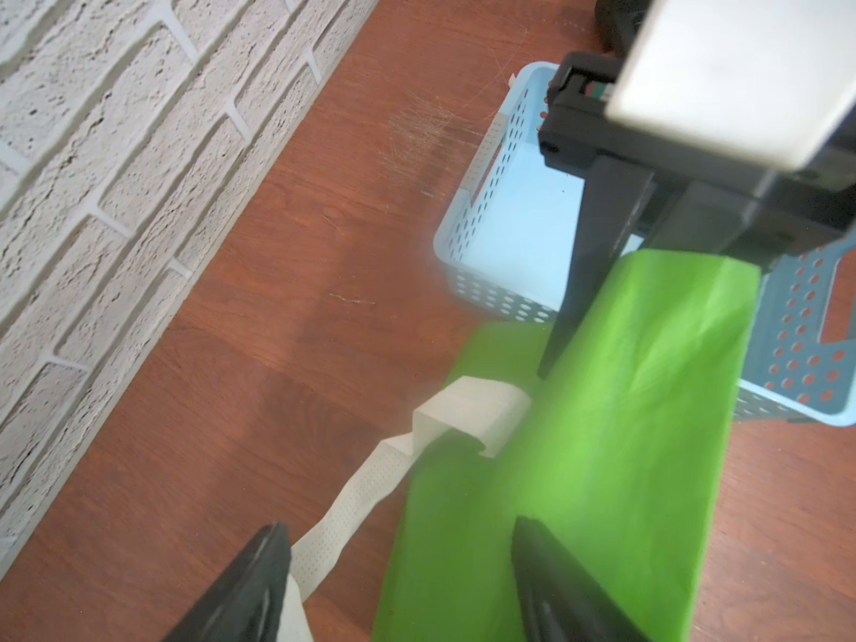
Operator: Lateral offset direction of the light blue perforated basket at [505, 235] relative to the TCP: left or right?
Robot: right
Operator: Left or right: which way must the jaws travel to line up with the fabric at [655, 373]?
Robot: right
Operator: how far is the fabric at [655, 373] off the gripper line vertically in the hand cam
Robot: up by 0.034 m
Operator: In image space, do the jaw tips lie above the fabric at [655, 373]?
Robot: no
